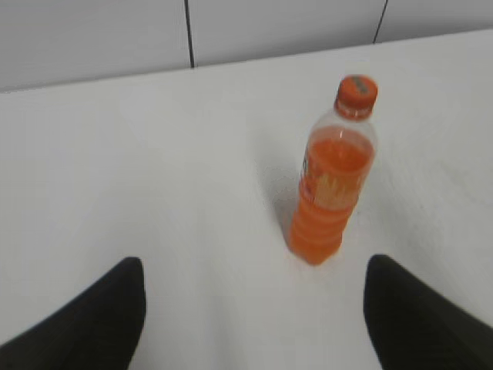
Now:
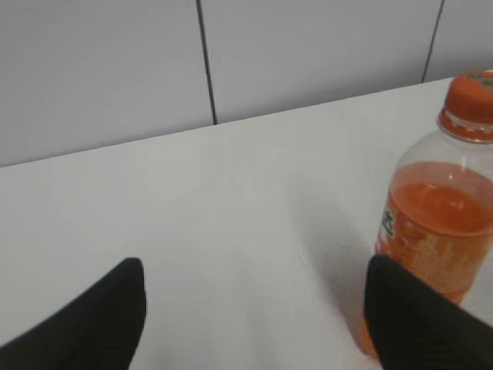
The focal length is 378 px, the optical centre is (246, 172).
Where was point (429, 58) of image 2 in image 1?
[381, 23]
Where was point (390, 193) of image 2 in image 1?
[307, 146]
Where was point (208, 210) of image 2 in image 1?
[184, 146]
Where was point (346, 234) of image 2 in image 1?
[289, 170]
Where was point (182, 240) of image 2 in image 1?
[163, 169]
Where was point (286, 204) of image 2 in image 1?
[247, 145]
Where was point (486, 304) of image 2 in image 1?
[377, 223]
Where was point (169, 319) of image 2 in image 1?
[154, 224]
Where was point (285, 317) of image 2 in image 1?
[238, 226]
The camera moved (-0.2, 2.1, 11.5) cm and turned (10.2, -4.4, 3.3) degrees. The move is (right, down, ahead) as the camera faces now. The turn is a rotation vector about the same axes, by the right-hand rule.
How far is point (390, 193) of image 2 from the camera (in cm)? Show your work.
In image 1: (307, 146)
Lens distortion: small
Without the rotation = (307, 146) rotated by (-10.2, 4.4, -3.3) degrees = (338, 209)
Parallax in x = 338 - 390 = -52 px
Pixels from centre = 338 - 246 = 92 px
Depth = (focal length · move right - pixels from centre · move ahead) / parallax = (378 · (-0.2) - 92 · 11.5) / (-52) = (-75.6 - 1058) / (-52) = -1133.6 / (-52) = 21.8 cm
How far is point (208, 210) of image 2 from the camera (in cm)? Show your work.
In image 1: (184, 146)
Lens distortion: small
Without the rotation = (184, 146) rotated by (-10.2, 4.4, -3.3) degrees = (214, 216)
Parallax in x = 214 - 208 = 6 px, too small to triangulate
Depth by eye ≈ 45.9 cm
